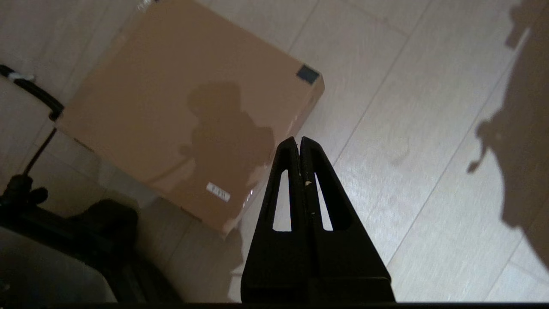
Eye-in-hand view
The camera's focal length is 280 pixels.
Checking: how far is the point at (361,20) from my camera right now?
a: 119cm b: 58cm
b: 58cm
how about the point at (92,43), is it farther than 40cm from the camera
a: Yes b: No
a: Yes
What is the true 3D distance from the point at (281,27) to the point at (341,73)?
a: 16cm b: 30cm c: 57cm
a: 16cm
